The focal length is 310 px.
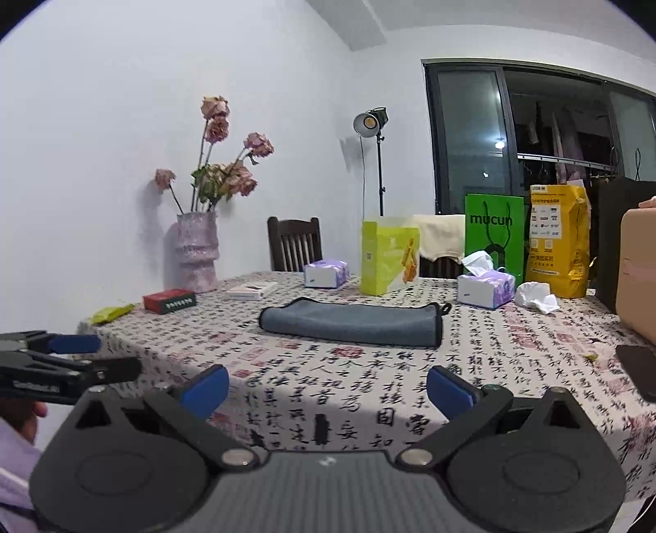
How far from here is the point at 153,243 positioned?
791 mm

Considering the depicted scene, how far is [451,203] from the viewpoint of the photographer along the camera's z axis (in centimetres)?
217.5

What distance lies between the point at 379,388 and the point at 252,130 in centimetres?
121.6

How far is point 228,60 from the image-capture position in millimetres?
926

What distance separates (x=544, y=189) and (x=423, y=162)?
1598mm

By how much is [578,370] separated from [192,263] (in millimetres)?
918

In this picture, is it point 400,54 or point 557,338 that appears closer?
point 557,338

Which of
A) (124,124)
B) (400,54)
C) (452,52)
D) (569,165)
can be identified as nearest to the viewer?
(124,124)

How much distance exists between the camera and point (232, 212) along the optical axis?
1.104 metres

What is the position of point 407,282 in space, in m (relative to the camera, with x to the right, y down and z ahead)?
(0.216, -0.036, 0.839)

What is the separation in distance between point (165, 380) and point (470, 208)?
2.725 ft

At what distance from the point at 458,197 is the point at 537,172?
1.229 m

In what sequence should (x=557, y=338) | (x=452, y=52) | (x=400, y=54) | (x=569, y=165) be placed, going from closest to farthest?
(x=557, y=338) < (x=452, y=52) < (x=400, y=54) < (x=569, y=165)

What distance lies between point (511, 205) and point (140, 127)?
43.05 inches

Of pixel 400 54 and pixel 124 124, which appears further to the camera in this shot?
pixel 400 54

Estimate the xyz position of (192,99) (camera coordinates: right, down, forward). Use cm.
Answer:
(-48.1, -68.5, 82.2)

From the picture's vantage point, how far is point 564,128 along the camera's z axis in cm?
225.4

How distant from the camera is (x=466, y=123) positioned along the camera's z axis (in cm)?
195.7

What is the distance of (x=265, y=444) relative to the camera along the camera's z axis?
0.339 meters

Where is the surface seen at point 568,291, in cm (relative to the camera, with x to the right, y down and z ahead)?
(64.3, -1.0, 63.6)

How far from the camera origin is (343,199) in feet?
6.646

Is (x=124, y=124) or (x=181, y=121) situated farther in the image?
(x=181, y=121)

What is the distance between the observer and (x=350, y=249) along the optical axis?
2133 mm
